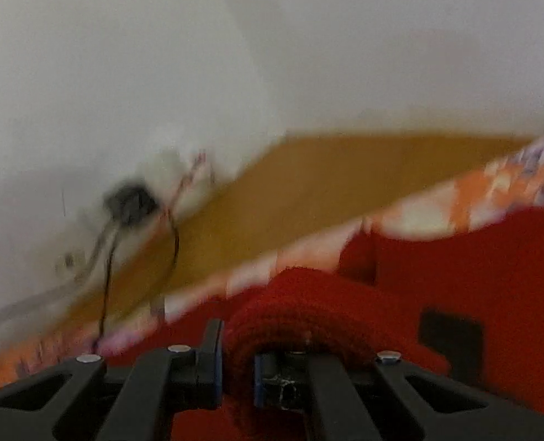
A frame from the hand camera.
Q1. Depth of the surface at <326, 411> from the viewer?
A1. ~6.8 cm

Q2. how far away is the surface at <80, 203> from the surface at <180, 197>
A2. ~13.3 cm

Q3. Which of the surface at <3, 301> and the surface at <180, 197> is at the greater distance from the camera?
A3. The surface at <180, 197>

